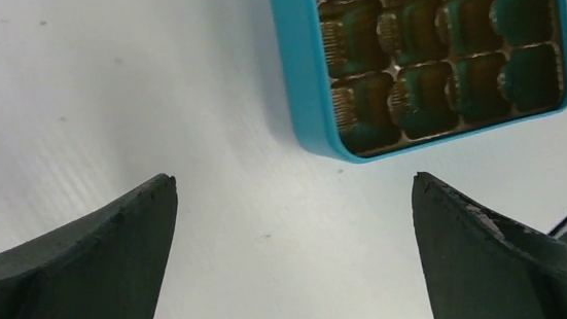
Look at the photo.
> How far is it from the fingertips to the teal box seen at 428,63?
~6.7 inches
